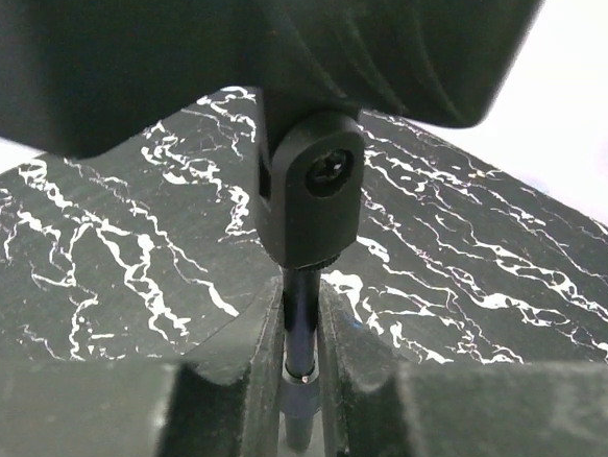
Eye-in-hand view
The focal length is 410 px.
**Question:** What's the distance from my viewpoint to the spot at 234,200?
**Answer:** Roughly 43.3 centimeters

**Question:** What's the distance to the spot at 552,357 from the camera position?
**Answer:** Roughly 34.3 centimeters

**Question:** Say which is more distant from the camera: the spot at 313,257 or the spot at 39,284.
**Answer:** The spot at 39,284

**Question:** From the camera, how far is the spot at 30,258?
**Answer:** Roughly 37.2 centimeters

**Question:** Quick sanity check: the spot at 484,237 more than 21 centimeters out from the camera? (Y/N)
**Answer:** Y

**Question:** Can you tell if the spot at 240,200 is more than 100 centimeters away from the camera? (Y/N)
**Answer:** N

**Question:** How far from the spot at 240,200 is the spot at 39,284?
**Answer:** Roughly 19.9 centimeters

